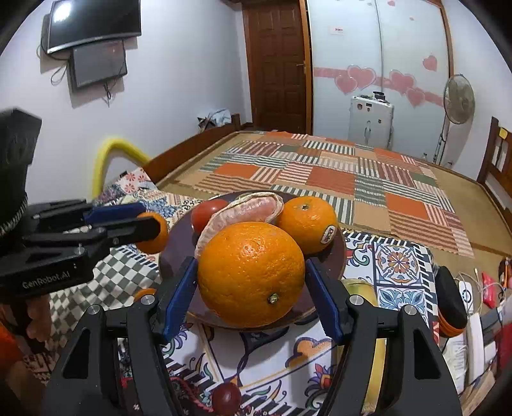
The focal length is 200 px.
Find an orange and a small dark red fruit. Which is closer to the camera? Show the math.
Orange: pixel (251, 266), depth: about 9.2 cm
Small dark red fruit: pixel (201, 214), depth: about 20.2 cm
Compare the depths: 9.2 < 20.2
Answer: orange
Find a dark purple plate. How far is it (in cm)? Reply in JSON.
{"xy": [182, 240], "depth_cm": 22.0}
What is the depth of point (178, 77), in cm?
137.1
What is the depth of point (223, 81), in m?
1.975
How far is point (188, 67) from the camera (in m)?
1.417
